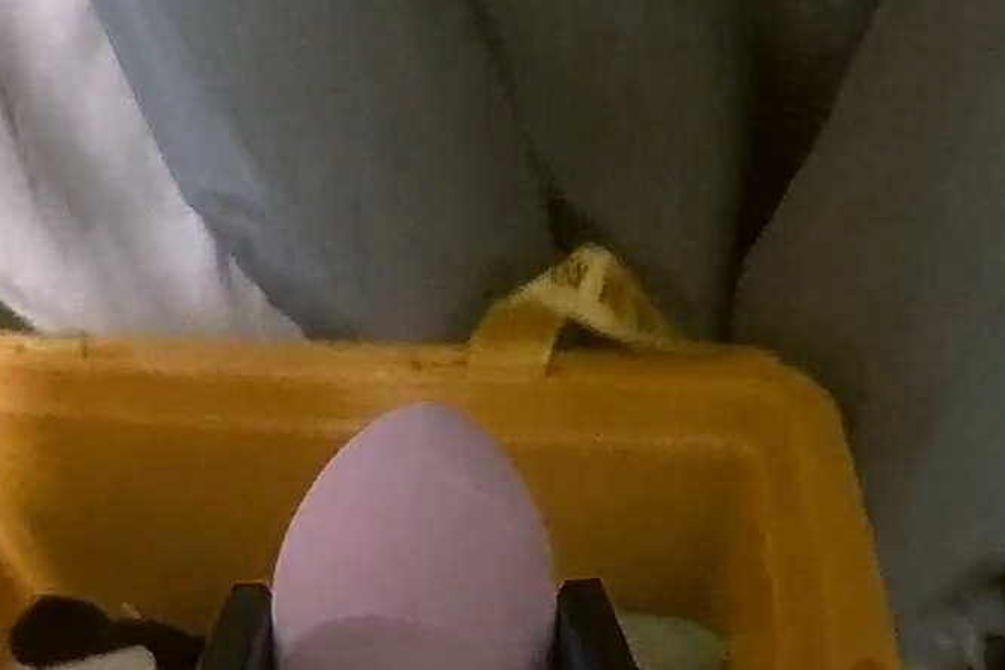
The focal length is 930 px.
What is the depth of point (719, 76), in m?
0.209
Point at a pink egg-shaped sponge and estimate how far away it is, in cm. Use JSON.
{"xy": [410, 578], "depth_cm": 10.1}
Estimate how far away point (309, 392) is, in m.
0.245
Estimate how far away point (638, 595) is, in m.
0.260
